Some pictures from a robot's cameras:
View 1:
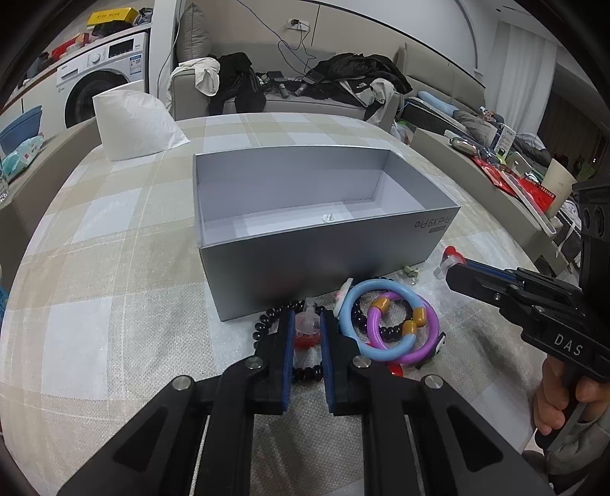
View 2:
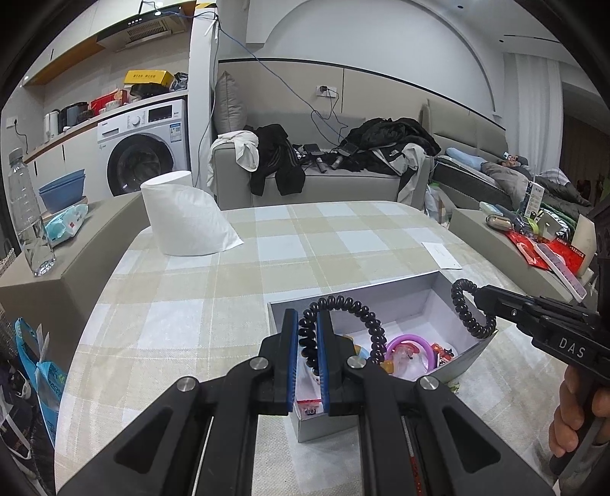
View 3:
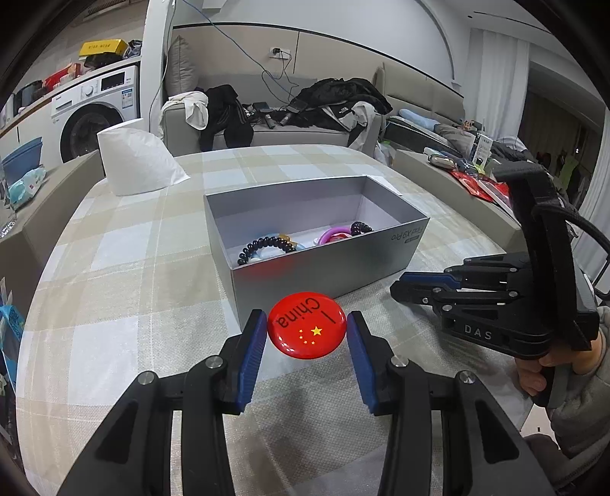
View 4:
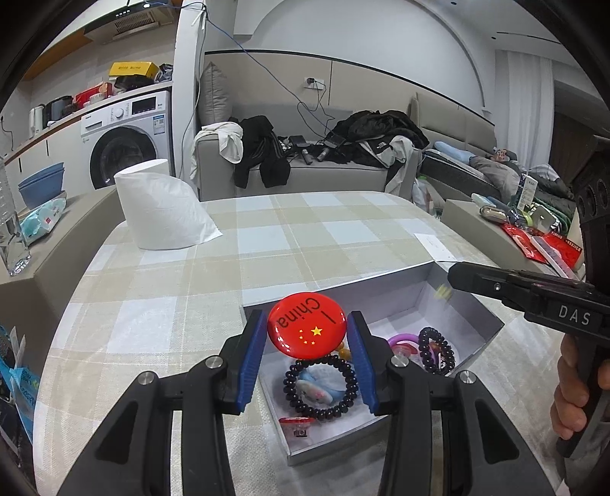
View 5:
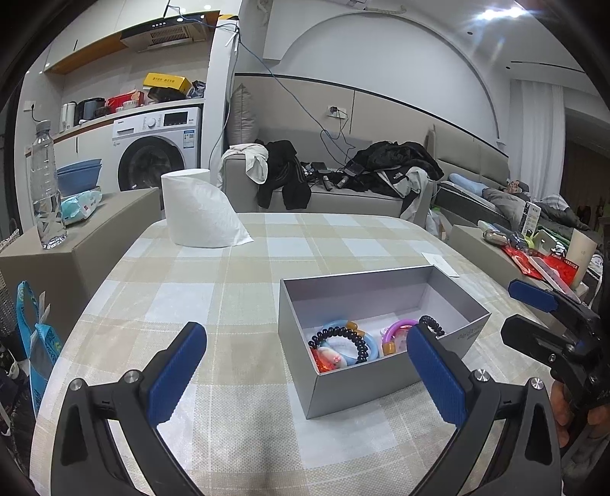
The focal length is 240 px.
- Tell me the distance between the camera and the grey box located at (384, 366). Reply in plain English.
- Close to 5.3 in.
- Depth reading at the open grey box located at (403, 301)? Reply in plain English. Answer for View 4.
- Roughly 8.5 in.
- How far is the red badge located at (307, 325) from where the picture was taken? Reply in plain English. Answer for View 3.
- 4.7 in or so.
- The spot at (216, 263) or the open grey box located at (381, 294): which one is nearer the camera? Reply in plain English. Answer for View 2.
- The open grey box located at (381, 294) is closer to the camera.
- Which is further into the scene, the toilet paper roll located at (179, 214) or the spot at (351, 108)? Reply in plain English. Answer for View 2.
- The spot at (351, 108) lies farther out.
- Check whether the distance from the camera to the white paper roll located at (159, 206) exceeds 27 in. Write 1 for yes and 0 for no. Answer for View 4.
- 0
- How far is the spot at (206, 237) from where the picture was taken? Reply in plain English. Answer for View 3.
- Somewhere near 9.4 in.
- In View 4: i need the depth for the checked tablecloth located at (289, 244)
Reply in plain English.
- Looks like 13.2 in.
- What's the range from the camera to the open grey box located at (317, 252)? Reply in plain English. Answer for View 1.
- The camera is 4.7 in from the open grey box located at (317, 252).
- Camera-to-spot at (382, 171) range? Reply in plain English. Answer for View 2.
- Roughly 52.8 in.
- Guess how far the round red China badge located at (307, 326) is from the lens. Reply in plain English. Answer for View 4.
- Maybe 4.7 in.
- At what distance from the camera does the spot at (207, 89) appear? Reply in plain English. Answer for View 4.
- About 39.2 in.
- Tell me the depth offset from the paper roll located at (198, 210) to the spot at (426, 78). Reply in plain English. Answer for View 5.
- That's about 50.0 in.
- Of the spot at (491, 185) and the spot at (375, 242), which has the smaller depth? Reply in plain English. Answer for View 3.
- The spot at (375, 242) is the nearer one.
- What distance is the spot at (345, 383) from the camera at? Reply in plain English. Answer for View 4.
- 6.0 in.
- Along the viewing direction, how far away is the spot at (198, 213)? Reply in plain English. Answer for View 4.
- Estimated at 13.1 in.
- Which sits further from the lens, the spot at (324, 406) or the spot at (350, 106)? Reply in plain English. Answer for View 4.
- The farther one is the spot at (350, 106).
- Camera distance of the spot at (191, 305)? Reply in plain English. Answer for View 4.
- Approximately 8.8 in.
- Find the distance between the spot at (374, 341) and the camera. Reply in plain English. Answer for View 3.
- Roughly 3.6 in.
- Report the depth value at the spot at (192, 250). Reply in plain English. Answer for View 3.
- Maybe 8.7 in.
